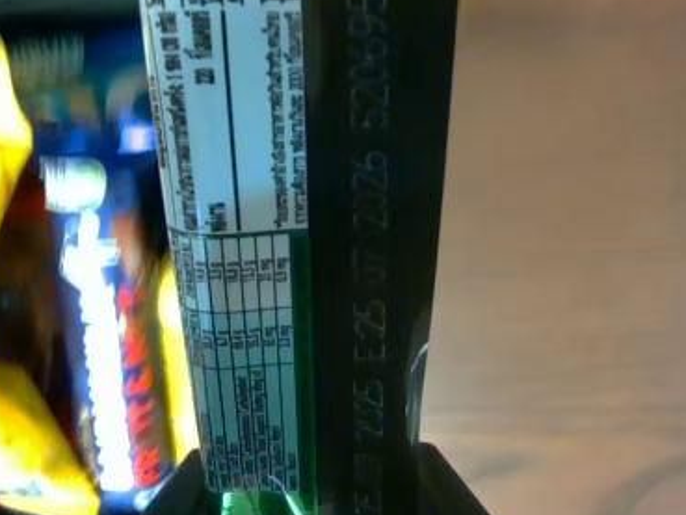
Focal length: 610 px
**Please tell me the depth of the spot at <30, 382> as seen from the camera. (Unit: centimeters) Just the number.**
20.4

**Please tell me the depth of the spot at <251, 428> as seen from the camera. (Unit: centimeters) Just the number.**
7.0

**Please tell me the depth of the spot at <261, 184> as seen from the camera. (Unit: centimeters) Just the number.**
6.2

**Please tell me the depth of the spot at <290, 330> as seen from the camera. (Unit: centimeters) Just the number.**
6.7

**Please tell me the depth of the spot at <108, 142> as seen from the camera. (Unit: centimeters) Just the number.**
16.8

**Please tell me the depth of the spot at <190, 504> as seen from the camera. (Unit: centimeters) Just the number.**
7.1

